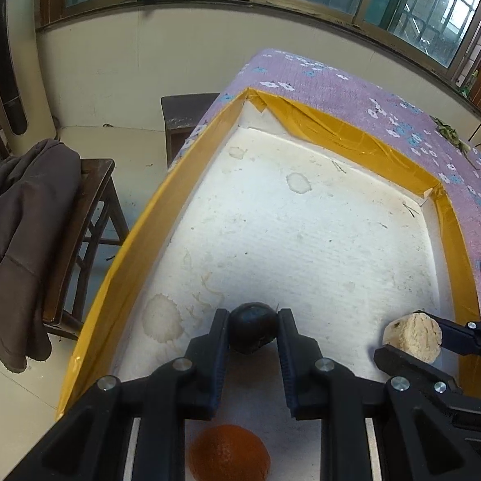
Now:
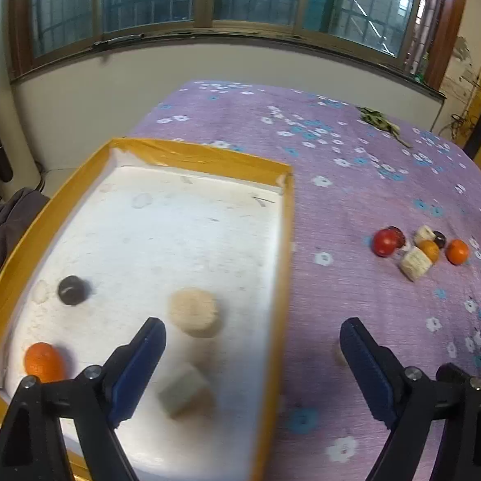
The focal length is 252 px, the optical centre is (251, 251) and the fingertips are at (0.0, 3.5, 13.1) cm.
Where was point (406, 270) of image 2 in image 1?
out of view
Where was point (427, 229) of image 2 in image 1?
out of view
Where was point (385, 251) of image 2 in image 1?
out of view
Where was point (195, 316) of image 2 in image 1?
[428, 348]
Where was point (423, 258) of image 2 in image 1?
out of view
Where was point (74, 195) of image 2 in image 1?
[206, 155]
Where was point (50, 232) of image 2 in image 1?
[176, 207]
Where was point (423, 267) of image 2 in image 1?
out of view
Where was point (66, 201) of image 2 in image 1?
[198, 162]
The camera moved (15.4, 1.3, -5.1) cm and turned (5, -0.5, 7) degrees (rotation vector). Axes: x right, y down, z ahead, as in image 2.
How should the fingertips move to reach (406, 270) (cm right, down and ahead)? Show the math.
In image 1: out of view, so can't triangulate
Estimated depth: about 23.4 cm
Right of the camera: about 16.6 cm
Down from the camera: about 2.1 cm
From the fingertips = (right, down, depth) - fingertips = (16.6, 2.1, 23.4) - (0.0, 3.5, 13.1) = (16.6, -1.4, 10.3) cm
If I closed now, would that point be between the fingertips? no
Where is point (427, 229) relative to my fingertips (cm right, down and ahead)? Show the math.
In image 1: out of view, so can't triangulate
Estimated depth: about 25.4 cm
Right of the camera: about 21.7 cm
Down from the camera: about -2.7 cm
From the fingertips = (right, down, depth) - fingertips = (21.7, -2.7, 25.4) - (0.0, 3.5, 13.1) = (21.7, -6.2, 12.3) cm
If I closed now, would that point be between the fingertips? no
